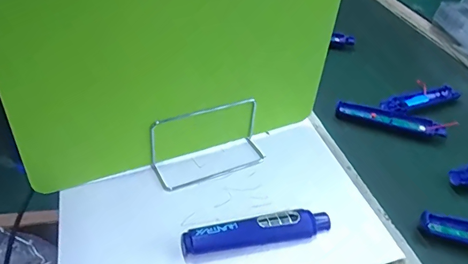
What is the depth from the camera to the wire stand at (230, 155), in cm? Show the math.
Edge pixels: (150, 158), (253, 133)
True span across the view ≈ 13.8 cm
Span in the image = sqrt((253 - 150)^2 + (158 - 133)^2) = 106 px
Focal length ≈ 400 px
Depth = focal length * true span / span in the image = 400 * 13.8 / 106 = 52.1 cm
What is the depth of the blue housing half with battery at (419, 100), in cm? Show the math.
Edge pixels: (381, 108), (458, 92)
True span across the view ≈ 13.9 cm
Span in the image = sqrt((458 - 381)^2 + (108 - 92)^2) = 79 px
Depth = focal length * true span / span in the image = 400 * 13.9 / 79 = 70.4 cm
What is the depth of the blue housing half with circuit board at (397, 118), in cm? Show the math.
Edge pixels: (335, 108), (446, 132)
True span across the view ≈ 18.7 cm
Span in the image = sqrt((446 - 335)^2 + (132 - 108)^2) = 114 px
Depth = focal length * true span / span in the image = 400 * 18.7 / 114 = 65.6 cm
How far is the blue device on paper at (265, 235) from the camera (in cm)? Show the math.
Edge pixels: (180, 241), (330, 220)
True span across the view ≈ 17.1 cm
Span in the image = sqrt((330 - 180)^2 + (241 - 220)^2) = 151 px
Depth = focal length * true span / span in the image = 400 * 17.1 / 151 = 45.3 cm
